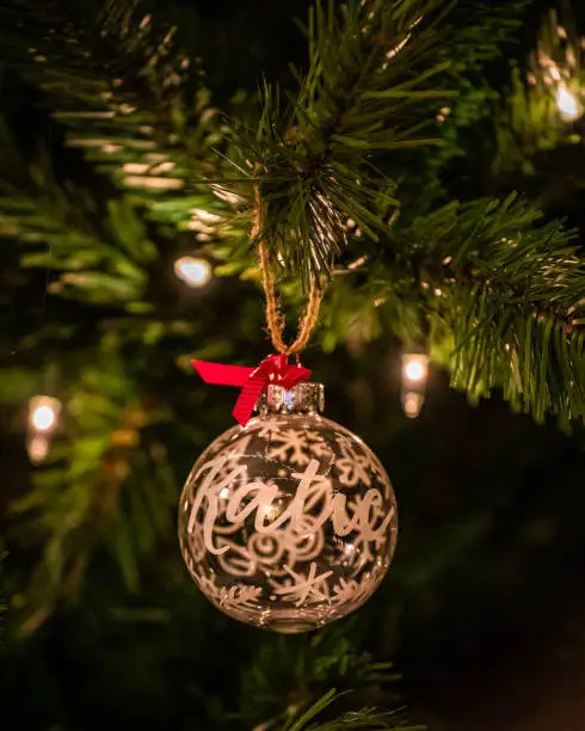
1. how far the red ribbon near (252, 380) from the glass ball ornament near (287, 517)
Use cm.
6 cm.
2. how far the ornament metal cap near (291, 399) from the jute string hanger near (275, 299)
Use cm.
5 cm.
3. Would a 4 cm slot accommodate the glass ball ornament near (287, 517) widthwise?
No.
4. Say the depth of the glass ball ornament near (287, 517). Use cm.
40 cm.
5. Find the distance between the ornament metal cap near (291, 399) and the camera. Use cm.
44 cm.
